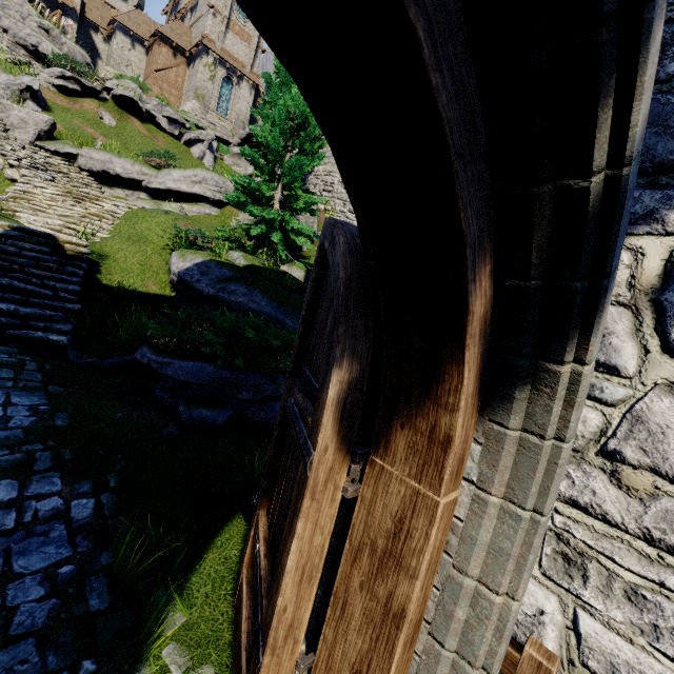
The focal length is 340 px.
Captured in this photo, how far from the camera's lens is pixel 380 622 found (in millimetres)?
1564

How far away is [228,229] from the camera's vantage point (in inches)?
498

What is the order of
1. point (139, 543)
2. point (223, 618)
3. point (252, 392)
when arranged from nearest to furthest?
point (223, 618)
point (139, 543)
point (252, 392)

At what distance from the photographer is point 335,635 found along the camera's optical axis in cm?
173

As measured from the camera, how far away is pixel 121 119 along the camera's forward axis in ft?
75.0

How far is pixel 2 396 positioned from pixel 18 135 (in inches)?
717

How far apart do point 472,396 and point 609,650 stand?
182 cm

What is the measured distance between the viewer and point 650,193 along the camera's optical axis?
76.0 inches

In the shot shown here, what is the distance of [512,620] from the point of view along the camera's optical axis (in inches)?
56.6

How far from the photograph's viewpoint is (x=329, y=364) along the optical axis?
5.84 feet

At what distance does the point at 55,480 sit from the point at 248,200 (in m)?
11.3

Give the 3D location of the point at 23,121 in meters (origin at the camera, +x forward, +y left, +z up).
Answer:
(15.96, 14.84, 10.20)

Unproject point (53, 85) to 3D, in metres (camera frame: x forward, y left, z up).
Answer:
(20.44, 17.21, 15.23)

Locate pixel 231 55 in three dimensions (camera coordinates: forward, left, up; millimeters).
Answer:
(34594, 10865, 28918)

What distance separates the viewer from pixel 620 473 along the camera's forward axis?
1896 mm

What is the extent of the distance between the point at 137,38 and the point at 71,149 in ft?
91.5

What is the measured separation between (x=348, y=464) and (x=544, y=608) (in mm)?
1619

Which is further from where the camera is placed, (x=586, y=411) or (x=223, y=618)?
(x=223, y=618)

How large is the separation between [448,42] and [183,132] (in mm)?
34463

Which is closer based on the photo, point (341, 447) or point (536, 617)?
point (341, 447)

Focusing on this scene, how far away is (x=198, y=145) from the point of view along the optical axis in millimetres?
27250

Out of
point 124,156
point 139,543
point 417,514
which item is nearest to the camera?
point 417,514

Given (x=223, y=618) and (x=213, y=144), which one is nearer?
(x=223, y=618)
